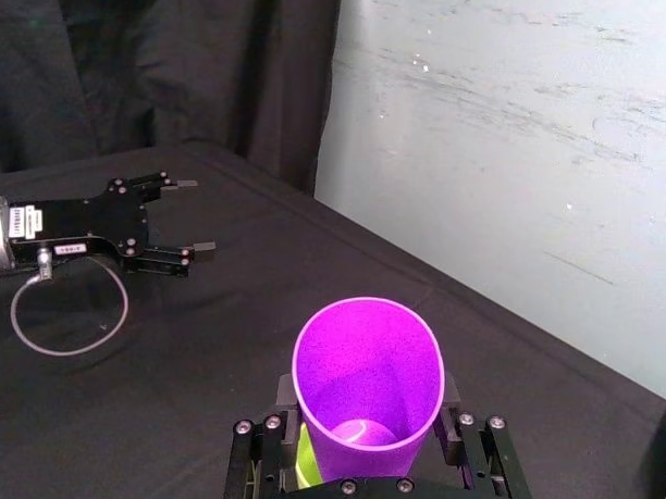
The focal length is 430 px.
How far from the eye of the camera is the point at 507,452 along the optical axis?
0.141 m

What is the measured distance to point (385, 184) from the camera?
931 mm

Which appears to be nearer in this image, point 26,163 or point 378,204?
point 26,163

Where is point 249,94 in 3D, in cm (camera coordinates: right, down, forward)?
(-16.5, -30.9, 85.4)

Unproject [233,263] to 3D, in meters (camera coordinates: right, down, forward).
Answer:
(-0.122, 0.017, 0.529)

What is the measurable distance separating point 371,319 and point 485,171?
0.640 meters

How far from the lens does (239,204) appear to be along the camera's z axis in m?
0.654

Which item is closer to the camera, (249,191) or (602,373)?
(602,373)

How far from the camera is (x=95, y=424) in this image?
33.5cm

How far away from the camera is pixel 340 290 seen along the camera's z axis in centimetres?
50.3

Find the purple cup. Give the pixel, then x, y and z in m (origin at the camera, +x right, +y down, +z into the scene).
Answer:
(367, 386), at (0.016, 0.064, 0.199)

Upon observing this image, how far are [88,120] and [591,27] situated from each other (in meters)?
0.774

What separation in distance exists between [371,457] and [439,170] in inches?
28.83

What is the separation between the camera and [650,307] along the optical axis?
617 mm

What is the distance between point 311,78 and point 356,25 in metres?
0.157

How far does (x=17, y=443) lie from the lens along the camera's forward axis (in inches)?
12.50

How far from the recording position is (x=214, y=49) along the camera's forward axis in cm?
77.2

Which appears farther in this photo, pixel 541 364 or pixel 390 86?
pixel 390 86
